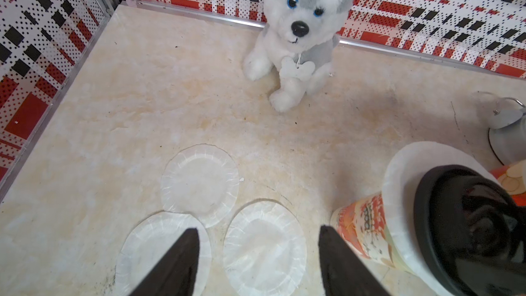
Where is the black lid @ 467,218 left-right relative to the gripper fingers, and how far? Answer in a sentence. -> The arm's lateral step to align the jaws with the black lid @ 467,218 is 5.8 in to the right.
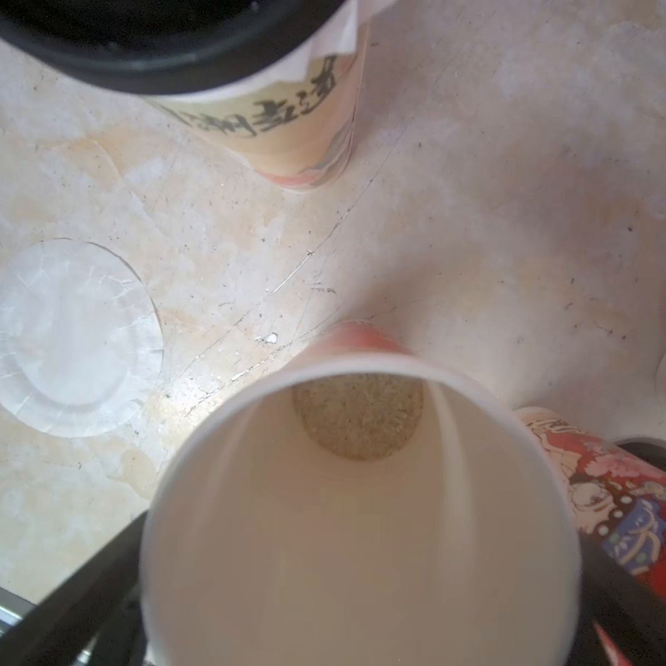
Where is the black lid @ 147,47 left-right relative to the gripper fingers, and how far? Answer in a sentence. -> The arm's lateral step to align the jaws with the black lid @ 147,47 is 1.2 in to the left.
